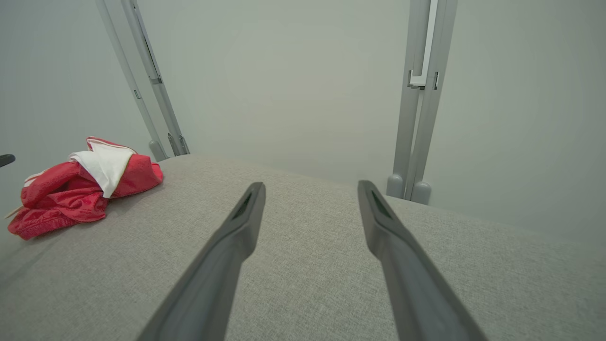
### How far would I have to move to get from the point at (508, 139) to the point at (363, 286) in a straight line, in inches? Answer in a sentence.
My estimate is 17.7 inches.

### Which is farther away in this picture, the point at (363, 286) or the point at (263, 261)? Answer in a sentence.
The point at (263, 261), it's more distant.

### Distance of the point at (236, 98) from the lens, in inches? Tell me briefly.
Close to 32.0 inches.

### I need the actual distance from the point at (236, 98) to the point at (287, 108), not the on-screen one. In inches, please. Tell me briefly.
Straight line: 8.7 inches.

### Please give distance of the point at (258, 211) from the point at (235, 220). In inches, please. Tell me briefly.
Roughly 0.5 inches.

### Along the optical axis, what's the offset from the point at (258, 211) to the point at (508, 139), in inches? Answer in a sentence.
The gap is 13.8 inches.

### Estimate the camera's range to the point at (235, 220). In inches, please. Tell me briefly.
Close to 3.4 inches.

